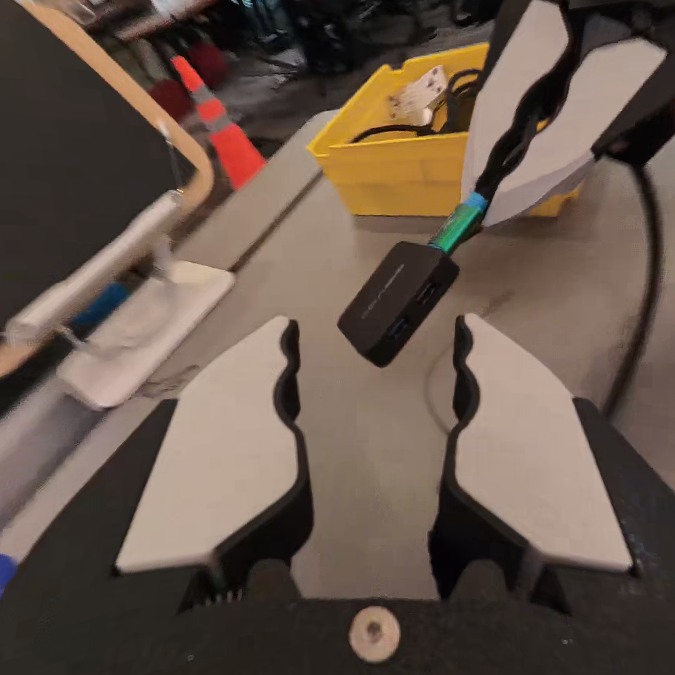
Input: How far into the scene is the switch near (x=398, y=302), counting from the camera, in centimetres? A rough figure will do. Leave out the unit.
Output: 18
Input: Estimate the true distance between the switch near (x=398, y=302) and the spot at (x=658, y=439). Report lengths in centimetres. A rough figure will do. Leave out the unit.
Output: 20
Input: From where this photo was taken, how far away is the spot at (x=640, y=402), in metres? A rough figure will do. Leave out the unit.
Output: 0.26
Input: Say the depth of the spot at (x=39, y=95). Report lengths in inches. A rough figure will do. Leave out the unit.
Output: 17
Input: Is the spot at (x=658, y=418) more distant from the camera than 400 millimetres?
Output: no
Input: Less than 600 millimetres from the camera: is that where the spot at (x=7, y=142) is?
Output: yes
